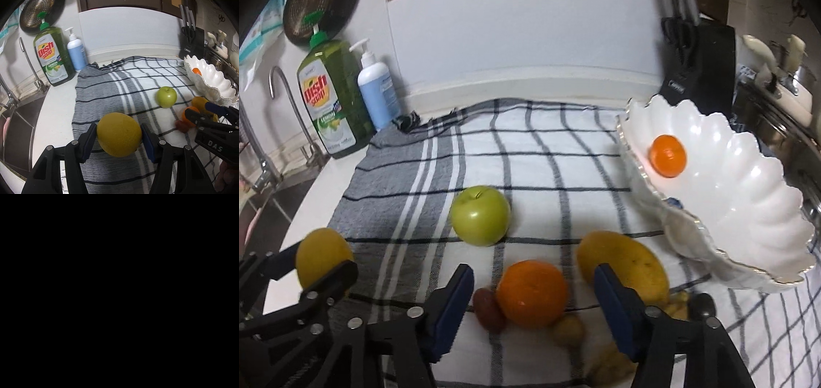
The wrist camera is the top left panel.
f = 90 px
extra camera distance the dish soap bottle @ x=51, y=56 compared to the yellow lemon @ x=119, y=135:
12.3 cm
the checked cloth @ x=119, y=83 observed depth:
26.5 cm
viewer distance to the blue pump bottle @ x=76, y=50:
26.5 cm
